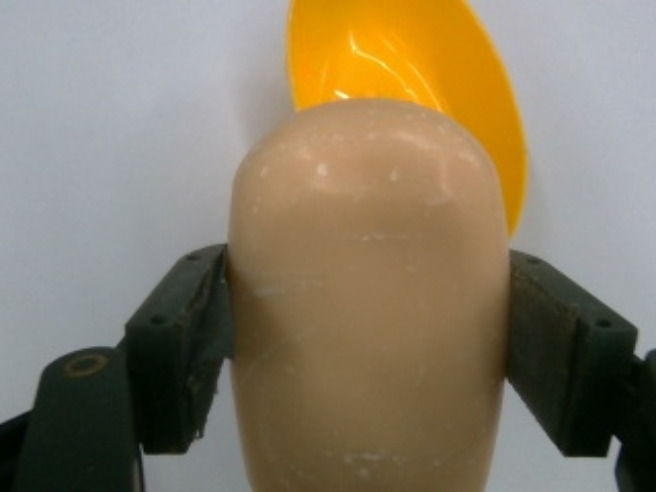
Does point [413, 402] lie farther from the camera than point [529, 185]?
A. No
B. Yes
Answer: A
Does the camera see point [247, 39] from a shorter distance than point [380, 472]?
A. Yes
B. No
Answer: B
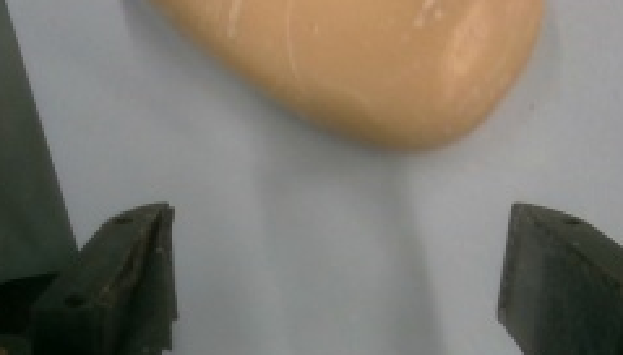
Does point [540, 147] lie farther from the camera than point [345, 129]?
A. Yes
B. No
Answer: A
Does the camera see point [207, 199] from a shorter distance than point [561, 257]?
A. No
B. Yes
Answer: A
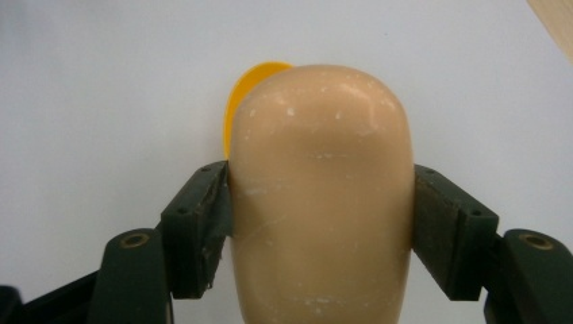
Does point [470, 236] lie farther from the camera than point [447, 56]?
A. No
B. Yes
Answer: A
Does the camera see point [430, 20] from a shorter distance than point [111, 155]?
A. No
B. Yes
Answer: A
